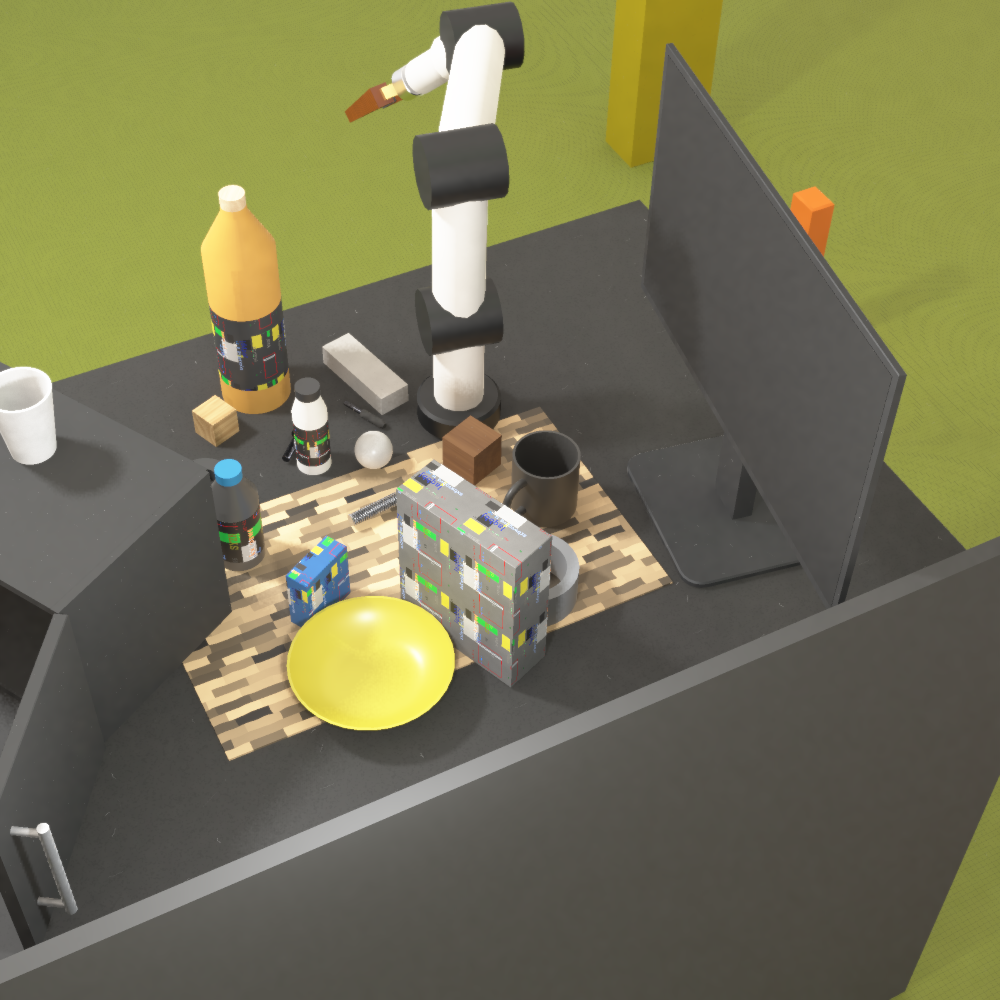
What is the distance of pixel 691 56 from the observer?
3760mm

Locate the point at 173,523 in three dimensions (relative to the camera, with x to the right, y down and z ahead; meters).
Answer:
(-0.333, 0.024, 1.662)

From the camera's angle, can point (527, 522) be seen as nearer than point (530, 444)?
Yes

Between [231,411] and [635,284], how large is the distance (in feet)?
1.978

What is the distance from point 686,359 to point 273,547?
540 millimetres

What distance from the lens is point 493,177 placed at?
1.759m

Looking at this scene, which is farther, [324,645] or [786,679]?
[324,645]

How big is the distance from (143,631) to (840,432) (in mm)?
741

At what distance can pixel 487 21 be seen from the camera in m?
2.003

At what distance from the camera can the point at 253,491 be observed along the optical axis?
6.009ft

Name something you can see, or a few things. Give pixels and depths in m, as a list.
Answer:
- bottle (245, 307): 1.941 m

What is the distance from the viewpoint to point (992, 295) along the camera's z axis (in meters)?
3.617

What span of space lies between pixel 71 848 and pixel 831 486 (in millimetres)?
842

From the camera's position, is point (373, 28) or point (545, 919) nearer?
point (545, 919)

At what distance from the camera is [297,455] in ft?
6.523

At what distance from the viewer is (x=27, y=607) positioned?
183.5cm

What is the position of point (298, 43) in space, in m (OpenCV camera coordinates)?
(-0.527, -1.194, 4.262)

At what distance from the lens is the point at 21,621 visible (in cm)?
182.1
